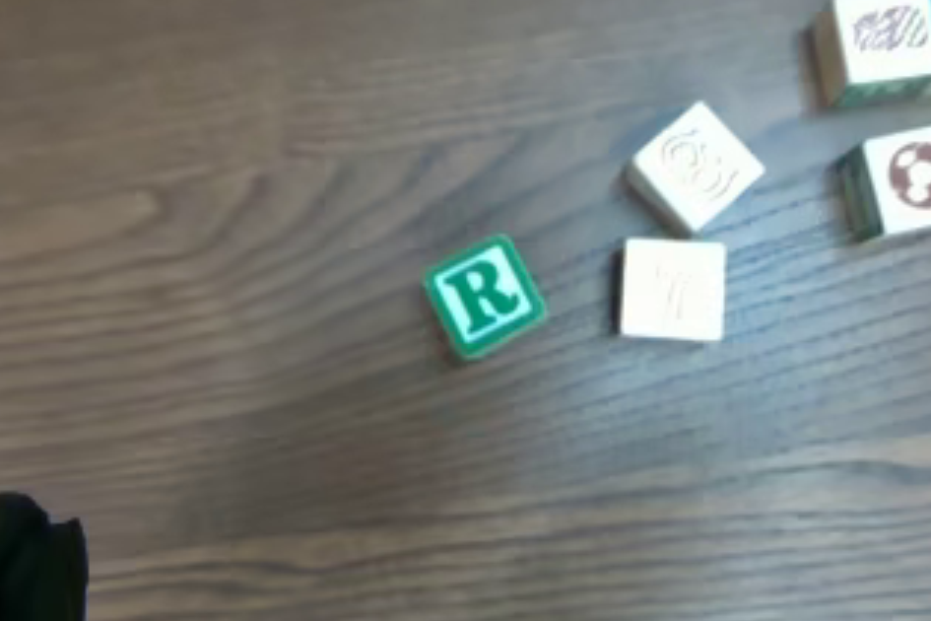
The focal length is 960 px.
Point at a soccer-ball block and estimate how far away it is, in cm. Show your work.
Position in the image: (911, 187)
Endpoints: (898, 133), (919, 228)
Apparent size = √((919 - 898)² + (228 - 133)²) = 97 px
Physical size ≈ 3.0 cm
Depth = focal length × physical size / apparent size = 960 × 3.0 / 97 = 29.7 cm
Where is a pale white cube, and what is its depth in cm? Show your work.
Position in the image: (696, 167)
Endpoints: (654, 205), (732, 133)
Apparent size = √((732 - 654)² + (205 - 133)²) = 106 px
Physical size ≈ 3.3 cm
Depth = focal length × physical size / apparent size = 960 × 3.3 / 106 = 29.9 cm
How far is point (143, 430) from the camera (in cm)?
32.4
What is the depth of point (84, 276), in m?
0.334
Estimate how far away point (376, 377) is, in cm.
32.2
